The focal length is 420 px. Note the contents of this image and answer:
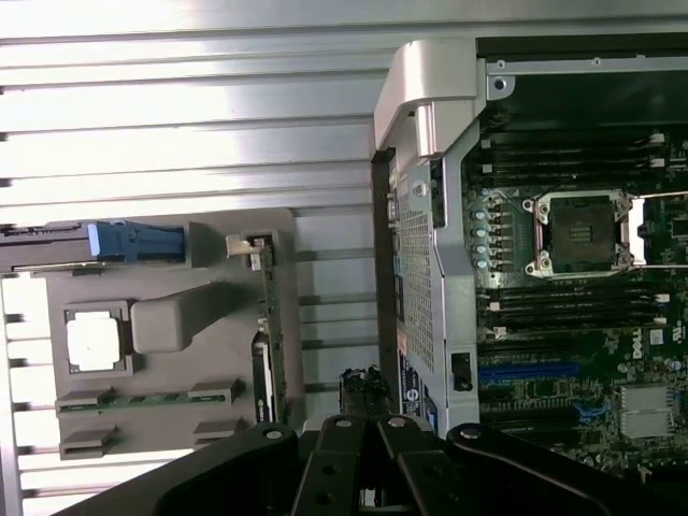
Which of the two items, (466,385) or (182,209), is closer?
(466,385)

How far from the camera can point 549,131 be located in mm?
360

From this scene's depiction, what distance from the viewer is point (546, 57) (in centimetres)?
21.2

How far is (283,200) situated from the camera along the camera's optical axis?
1.234 ft

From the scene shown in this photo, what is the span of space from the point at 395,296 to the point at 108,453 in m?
0.286

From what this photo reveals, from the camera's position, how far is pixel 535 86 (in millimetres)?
233

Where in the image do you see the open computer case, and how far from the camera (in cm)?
(419, 270), 26.6 cm

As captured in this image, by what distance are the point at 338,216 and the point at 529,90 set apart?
0.185 meters

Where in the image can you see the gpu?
[270, 333]

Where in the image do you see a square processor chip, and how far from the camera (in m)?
(91,342), 0.352 m

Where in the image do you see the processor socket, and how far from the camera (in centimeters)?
[581, 232], 36.5 centimeters

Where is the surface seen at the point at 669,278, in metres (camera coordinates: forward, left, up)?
(0.370, -0.289, -0.014)

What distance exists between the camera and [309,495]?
0.076 m

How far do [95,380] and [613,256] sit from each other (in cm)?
46.4

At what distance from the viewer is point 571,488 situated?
0.080 m

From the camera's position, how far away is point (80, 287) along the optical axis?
1.195 ft

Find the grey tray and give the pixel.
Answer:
[215,270]

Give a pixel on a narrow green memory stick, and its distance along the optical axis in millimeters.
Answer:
(146, 400), 359 millimeters

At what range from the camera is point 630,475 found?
1.233 feet

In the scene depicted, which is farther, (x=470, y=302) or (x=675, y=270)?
(x=675, y=270)

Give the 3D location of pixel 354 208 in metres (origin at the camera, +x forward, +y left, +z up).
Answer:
(0.378, -0.010, 0.049)

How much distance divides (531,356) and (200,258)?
0.974 feet

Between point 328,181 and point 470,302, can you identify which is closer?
point 470,302
